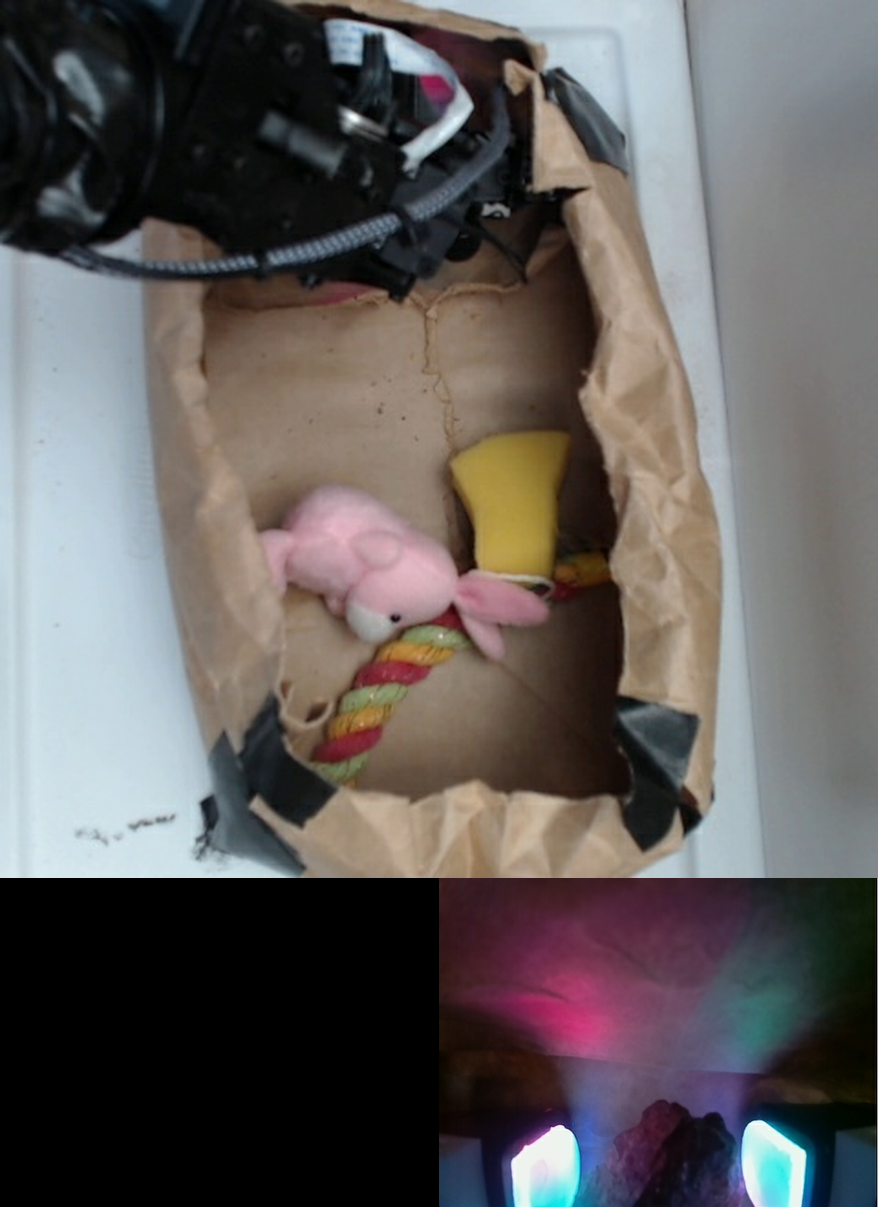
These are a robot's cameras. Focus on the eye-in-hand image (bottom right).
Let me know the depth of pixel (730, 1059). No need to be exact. about 4 in
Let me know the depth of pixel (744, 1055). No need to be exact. about 4 in
